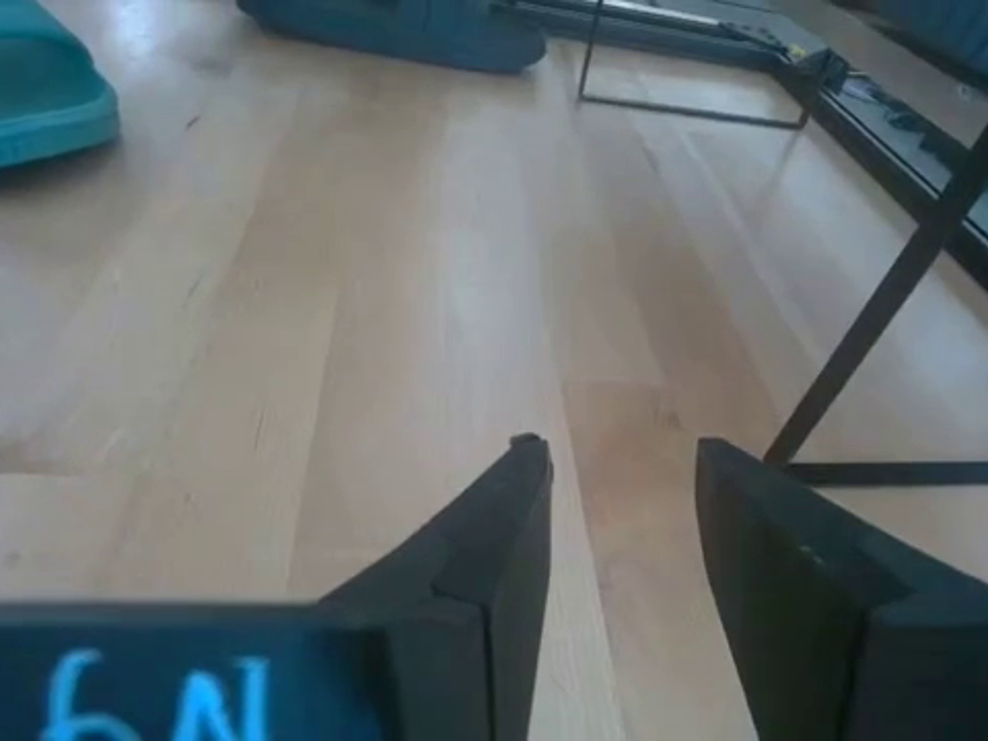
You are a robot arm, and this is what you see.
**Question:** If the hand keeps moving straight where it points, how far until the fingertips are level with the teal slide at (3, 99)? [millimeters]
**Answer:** Approx. 232 millimeters

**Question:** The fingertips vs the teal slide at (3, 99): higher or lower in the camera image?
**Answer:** Lower

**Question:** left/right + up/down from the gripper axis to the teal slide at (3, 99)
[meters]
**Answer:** Left: 0.266 meters, up: 0.066 meters

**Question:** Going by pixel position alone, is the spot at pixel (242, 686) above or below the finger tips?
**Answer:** Below

